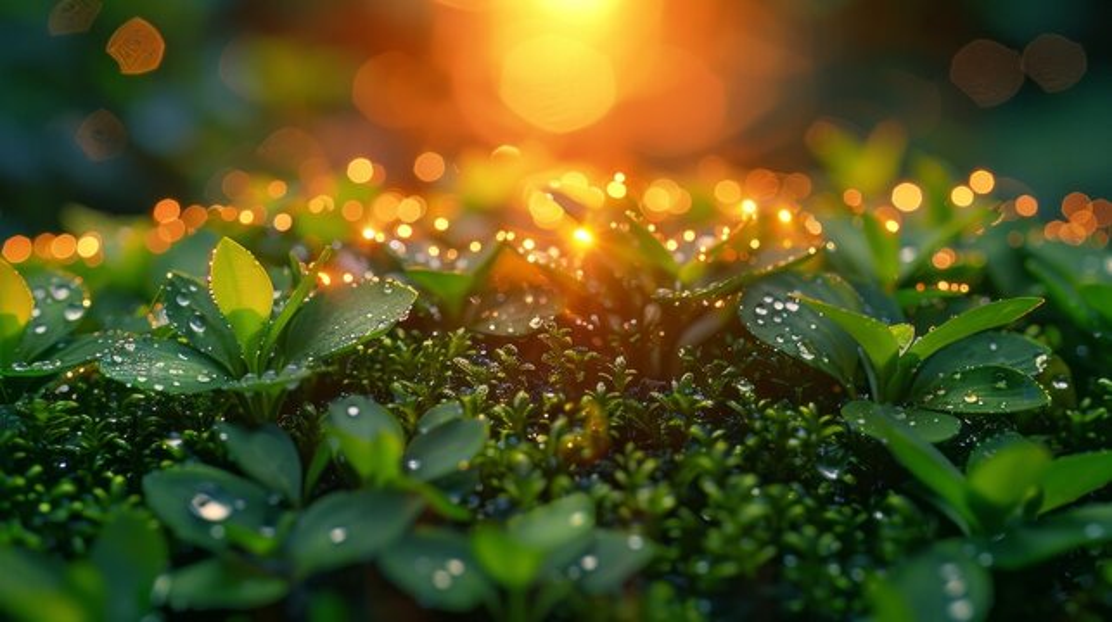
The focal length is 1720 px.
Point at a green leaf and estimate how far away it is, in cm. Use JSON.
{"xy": [735, 279], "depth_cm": 32.9}
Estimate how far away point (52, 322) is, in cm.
33.5
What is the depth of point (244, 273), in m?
0.32
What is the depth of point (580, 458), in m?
0.31
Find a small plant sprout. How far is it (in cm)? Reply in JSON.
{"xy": [253, 329], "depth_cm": 31.2}
